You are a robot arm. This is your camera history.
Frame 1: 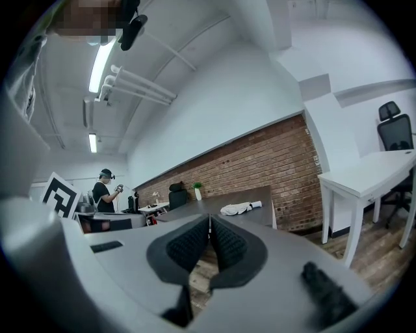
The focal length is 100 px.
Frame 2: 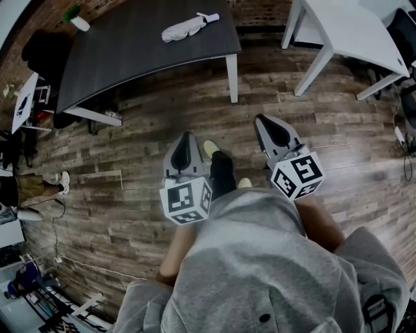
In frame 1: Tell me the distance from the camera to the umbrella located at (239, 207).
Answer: 2.0 ft
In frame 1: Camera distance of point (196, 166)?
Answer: 5.5 ft
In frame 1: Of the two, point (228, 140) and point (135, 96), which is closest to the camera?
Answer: point (228, 140)
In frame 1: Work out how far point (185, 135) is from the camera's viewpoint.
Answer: 5.4 ft
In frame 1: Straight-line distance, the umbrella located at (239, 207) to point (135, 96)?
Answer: 10.4 ft
